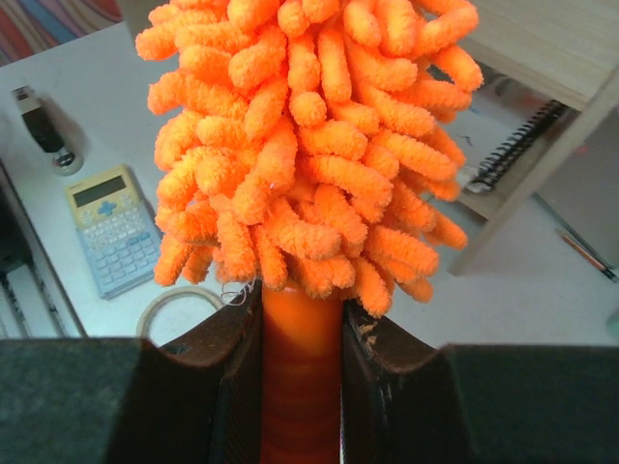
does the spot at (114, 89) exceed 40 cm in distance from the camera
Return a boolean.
true

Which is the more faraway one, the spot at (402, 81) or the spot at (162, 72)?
spot at (162, 72)

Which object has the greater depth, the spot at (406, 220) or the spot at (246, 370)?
spot at (406, 220)

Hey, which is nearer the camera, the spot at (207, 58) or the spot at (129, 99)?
spot at (207, 58)

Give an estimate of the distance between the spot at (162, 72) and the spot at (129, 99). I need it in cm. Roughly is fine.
7

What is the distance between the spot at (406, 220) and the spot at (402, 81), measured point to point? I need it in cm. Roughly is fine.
3

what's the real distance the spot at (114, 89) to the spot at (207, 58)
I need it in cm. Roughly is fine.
58

